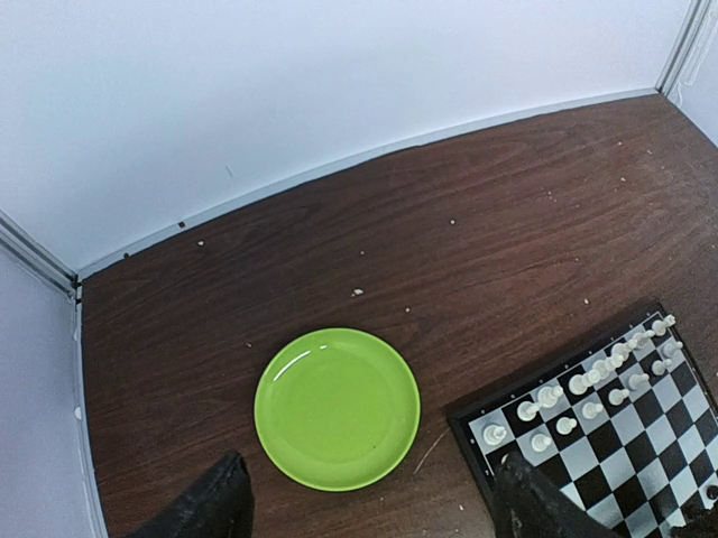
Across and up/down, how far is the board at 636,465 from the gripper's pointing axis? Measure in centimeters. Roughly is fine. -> The sideways and vertical offset from the gripper's axis to the board at 636,465 is 25 cm to the right and 18 cm down.
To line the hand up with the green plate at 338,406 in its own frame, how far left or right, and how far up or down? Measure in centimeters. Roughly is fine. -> Go 3 cm to the left and 16 cm down.
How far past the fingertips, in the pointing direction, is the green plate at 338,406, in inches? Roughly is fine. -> About 8 in.
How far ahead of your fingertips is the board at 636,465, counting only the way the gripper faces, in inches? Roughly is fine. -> 4 in or so.
